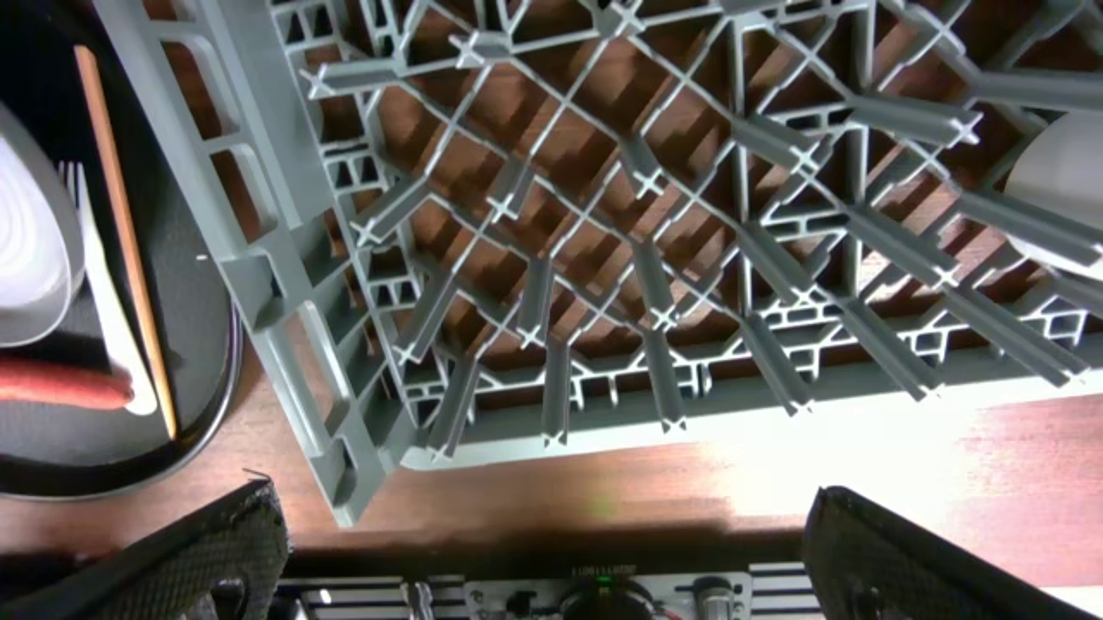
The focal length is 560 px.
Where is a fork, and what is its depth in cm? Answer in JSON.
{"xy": [124, 355], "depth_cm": 34.6}
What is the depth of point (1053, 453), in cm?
34.9
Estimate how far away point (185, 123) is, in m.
0.19
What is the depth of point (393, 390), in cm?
33.6
